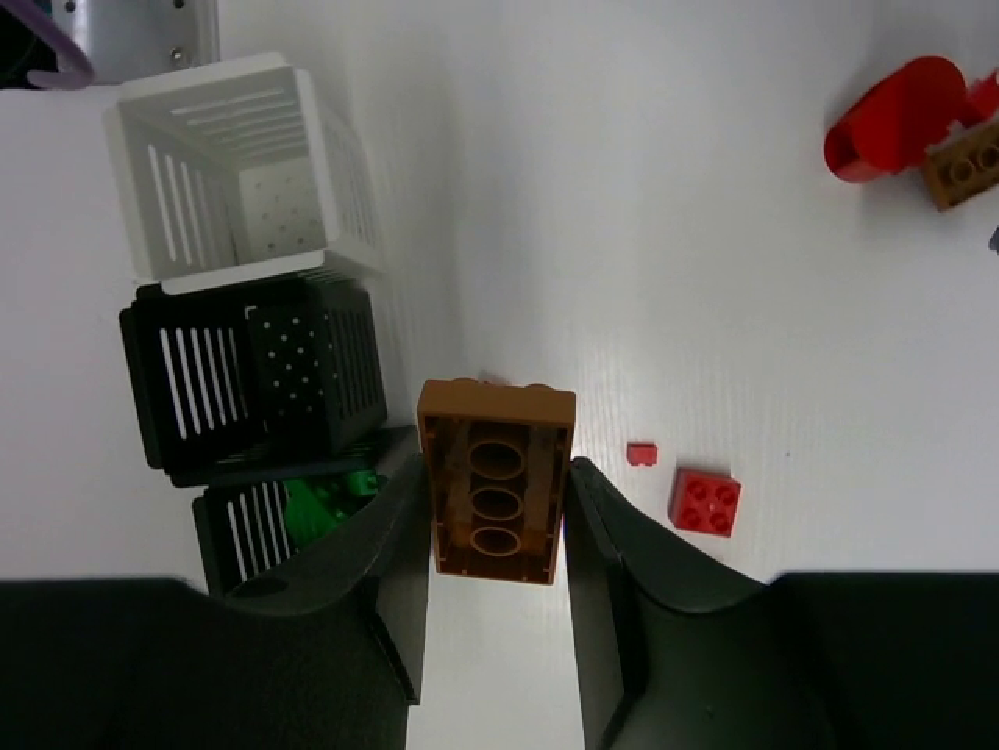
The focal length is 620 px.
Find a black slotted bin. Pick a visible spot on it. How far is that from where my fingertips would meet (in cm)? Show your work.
Where the fingertips would meet: at (499, 471), depth ≈ 14.9 cm
Black slotted bin: at (258, 375), depth ≈ 35.5 cm
Forward = object depth - fingertip depth = 35.5 - 14.9 = 20.6 cm
Right of the fingertips ≈ -14.4 cm
Down from the fingertips ≈ -2.5 cm
Distance = √(forward² + right² + down²) = √(20.6² + (-14.4)² + (-2.5)²) = 25.3 cm
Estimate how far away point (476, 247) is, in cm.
34.9
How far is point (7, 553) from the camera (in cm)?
36.4
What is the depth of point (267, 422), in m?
0.36
